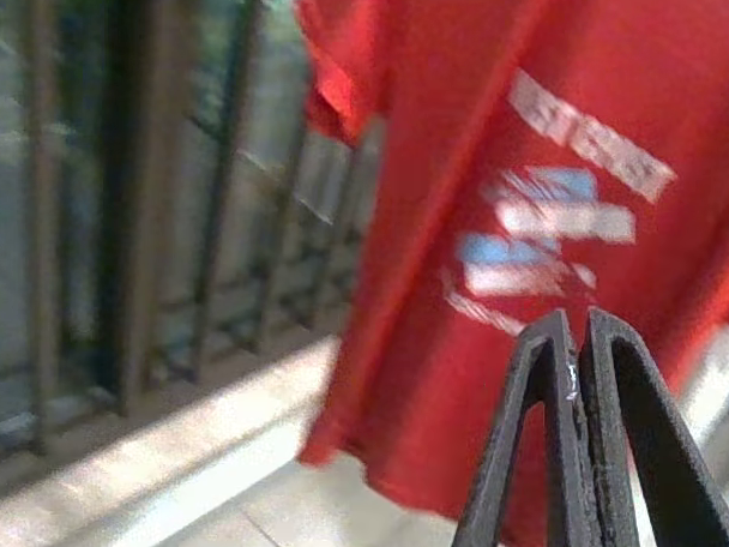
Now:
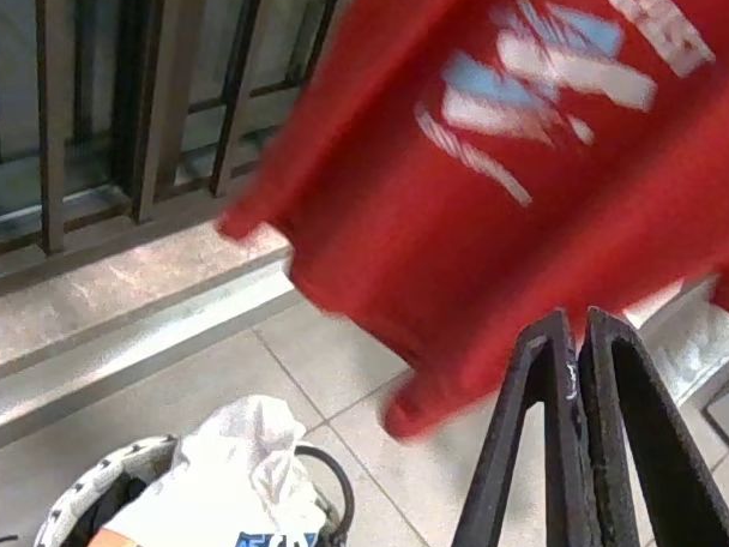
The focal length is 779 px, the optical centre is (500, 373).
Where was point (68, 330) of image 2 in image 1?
[63, 529]
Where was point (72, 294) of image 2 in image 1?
[63, 494]
